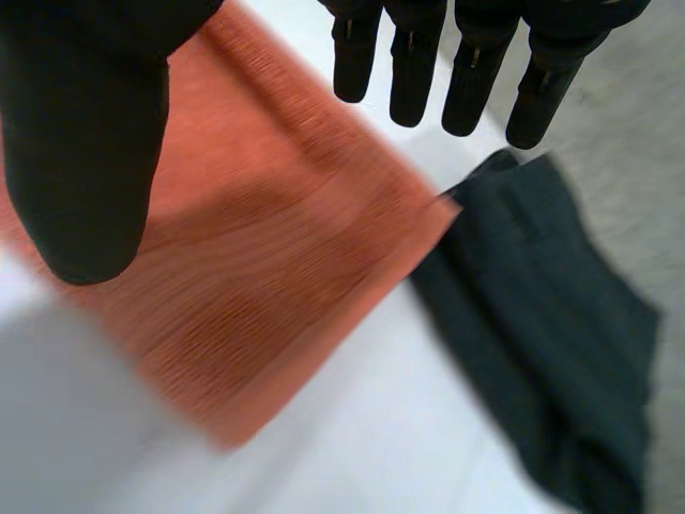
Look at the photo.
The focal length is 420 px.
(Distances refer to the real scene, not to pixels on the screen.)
The point at <27, 450> and the point at <387, 392> sit about 16.2 centimetres from each other.
The point at <654, 299> and the point at <585, 205> sit about 16.7 centimetres from each other.
The point at <584, 299> and the point at <88, 460> sit about 28.3 centimetres from each other.
Of the point at <654, 299> and the point at <88, 460>, the one with the larger depth is the point at <654, 299>.
In camera coordinates, the point at <27, 450> has a depth of 13.1 centimetres.
The distance between the lens and the point at <584, 299> is 27.5 centimetres.
From where the picture was taken, the point at <387, 392> is about 23.3 centimetres away.
